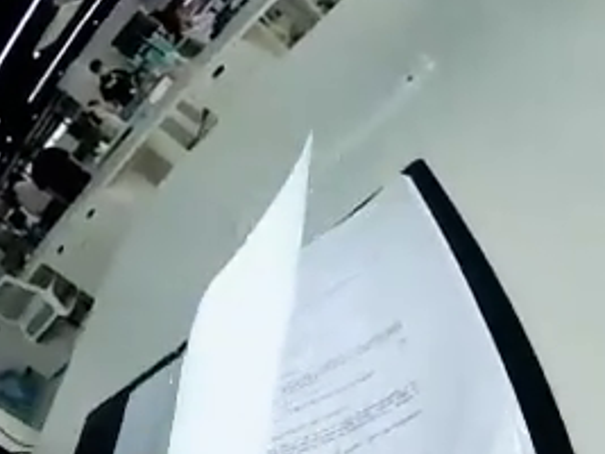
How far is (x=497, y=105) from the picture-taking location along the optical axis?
1.113 feet

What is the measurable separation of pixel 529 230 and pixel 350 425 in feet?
0.473

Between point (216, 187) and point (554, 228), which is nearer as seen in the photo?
point (554, 228)

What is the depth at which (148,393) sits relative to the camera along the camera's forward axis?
1.448ft

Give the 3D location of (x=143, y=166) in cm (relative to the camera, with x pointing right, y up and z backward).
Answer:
(-104.4, 41.7, -307.3)

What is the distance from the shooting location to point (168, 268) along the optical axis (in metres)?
0.668

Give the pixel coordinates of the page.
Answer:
[236, 346]

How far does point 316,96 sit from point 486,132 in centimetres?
37.9

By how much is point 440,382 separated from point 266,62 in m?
2.310

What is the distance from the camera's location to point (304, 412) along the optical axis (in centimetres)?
26.5

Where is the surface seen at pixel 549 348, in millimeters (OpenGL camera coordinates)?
(117, -49, -195)

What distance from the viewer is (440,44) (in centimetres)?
47.6

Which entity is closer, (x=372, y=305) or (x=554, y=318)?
(x=554, y=318)

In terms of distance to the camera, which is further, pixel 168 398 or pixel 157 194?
pixel 157 194

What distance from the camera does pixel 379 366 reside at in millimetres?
253

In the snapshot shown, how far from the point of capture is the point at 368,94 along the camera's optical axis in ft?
1.757

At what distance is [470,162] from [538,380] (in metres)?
0.177

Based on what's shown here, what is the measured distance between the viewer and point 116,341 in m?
0.631
